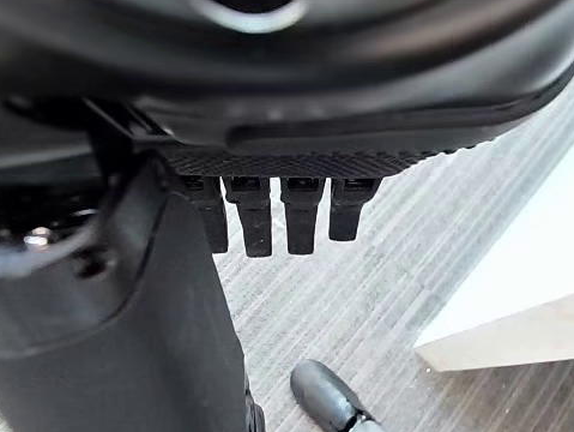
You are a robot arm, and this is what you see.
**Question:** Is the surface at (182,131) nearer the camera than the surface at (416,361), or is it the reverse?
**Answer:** the surface at (182,131)

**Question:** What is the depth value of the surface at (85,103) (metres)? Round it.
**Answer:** 0.06 m

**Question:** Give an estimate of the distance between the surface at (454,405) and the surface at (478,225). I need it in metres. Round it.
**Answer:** 0.31 m

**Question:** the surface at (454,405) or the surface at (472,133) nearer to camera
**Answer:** the surface at (472,133)

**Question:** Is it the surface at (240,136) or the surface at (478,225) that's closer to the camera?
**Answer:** the surface at (240,136)

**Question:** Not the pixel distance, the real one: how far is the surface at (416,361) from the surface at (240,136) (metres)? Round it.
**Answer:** 0.64 m

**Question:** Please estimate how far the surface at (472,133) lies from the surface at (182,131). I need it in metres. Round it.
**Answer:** 0.06 m

